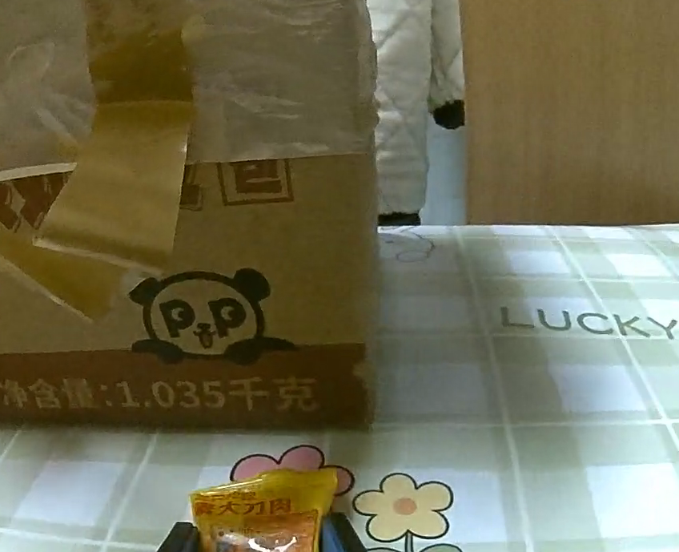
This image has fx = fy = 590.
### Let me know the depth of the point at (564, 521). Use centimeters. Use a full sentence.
Measured from the camera, the point at (564, 521) is 16.5 centimeters away.

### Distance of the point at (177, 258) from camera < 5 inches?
No.

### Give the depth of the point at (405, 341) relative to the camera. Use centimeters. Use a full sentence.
In camera coordinates, the point at (405, 341) has a depth of 26.9 centimeters.

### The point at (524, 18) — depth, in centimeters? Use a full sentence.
The point at (524, 18) has a depth from the camera of 48.3 centimeters.

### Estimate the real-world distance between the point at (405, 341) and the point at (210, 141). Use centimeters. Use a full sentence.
The point at (405, 341) and the point at (210, 141) sit about 14.0 centimeters from each other.

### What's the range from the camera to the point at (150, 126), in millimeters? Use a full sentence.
The point at (150, 126) lies at roughly 158 millimeters from the camera.

